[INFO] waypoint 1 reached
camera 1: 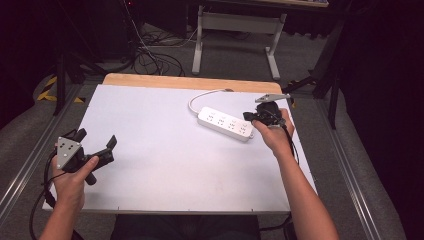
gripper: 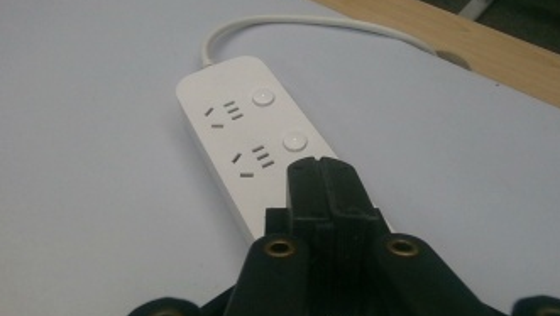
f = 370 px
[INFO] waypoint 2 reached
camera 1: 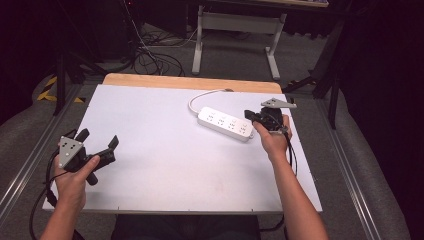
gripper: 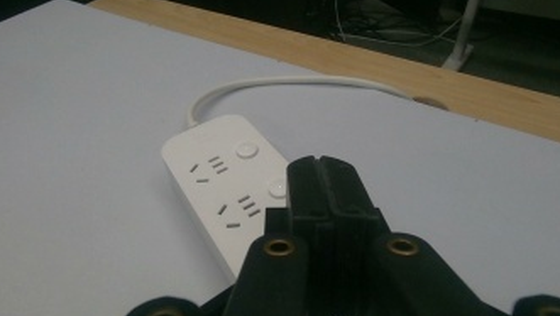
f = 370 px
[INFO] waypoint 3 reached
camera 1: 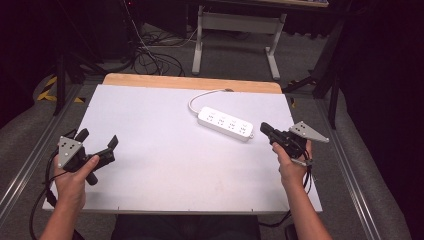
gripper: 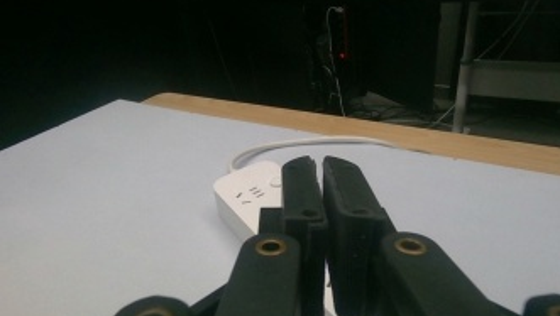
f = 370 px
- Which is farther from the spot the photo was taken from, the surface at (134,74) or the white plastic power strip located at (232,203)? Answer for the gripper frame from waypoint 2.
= surface at (134,74)
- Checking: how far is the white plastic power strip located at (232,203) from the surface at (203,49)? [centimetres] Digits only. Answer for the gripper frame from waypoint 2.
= 26.0
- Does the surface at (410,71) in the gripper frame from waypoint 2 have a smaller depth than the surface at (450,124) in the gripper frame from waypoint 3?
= yes
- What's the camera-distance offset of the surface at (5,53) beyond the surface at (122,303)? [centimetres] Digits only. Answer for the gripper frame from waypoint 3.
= 37.6
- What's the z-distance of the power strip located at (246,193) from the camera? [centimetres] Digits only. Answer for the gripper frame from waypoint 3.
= 32.4
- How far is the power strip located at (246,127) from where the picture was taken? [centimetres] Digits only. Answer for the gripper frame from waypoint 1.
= 23.4
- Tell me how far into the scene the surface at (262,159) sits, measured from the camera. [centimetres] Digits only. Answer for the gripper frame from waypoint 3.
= 44.0
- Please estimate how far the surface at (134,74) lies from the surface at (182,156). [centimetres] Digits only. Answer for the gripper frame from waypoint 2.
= 18.9
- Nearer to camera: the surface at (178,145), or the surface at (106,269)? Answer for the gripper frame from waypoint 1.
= surface at (106,269)
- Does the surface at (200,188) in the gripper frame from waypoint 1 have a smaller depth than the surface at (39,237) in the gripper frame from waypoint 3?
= yes
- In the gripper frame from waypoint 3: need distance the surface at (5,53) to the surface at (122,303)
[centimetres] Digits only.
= 60.3
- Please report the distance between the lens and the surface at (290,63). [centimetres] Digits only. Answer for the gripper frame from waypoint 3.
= 168.6
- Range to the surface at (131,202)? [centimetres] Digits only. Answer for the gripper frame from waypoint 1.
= 23.7
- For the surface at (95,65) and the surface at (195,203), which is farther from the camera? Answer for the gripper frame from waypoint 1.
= surface at (95,65)
